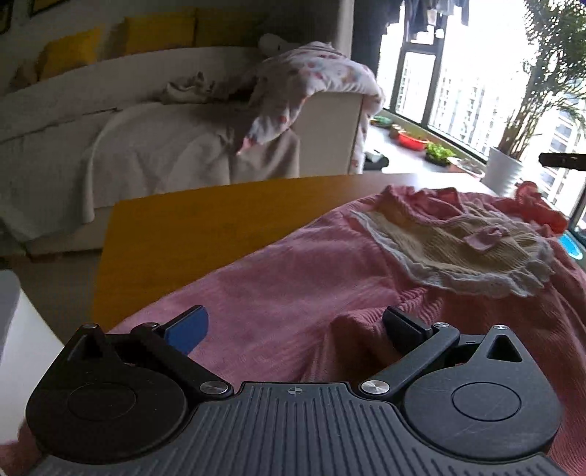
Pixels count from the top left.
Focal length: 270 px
Prompt: How far is the point at (288, 339) from where the picture was taken (centimetres)? No need to be exact.
Response: 14

Prompt: Which is the more distant of the point at (216, 174) and the point at (393, 274)?
Response: point at (216, 174)

Prompt: Say which is nearer to the lens: the point at (215, 363) or the point at (65, 248).
Response: point at (215, 363)

Prompt: Camera-to-point at (434, 392) range (centimetres)? No need to be exact.
Response: 6

Prompt: Give me the range from the camera to the point at (142, 225). (Unit: centimetres) No need to be exact.
Response: 22

Prompt: how far is it the point at (65, 248) to the point at (434, 392)
(Unit: centimetres) No need to be exact.
Response: 110

